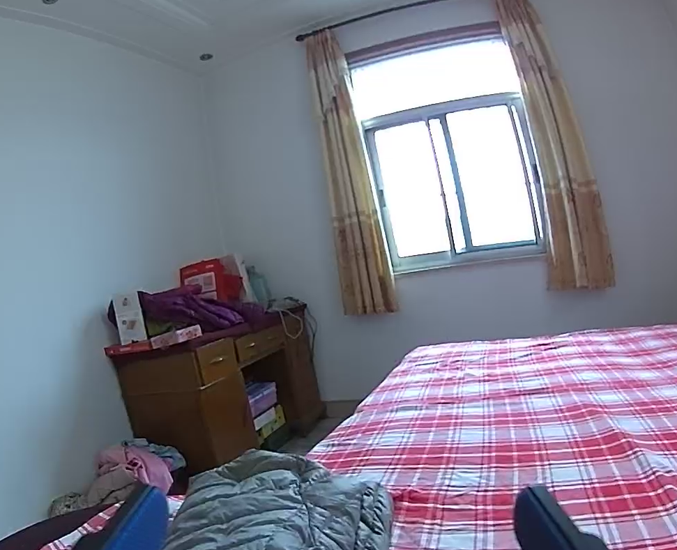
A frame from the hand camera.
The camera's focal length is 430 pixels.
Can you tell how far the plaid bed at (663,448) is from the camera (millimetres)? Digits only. 497
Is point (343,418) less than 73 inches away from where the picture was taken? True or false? False
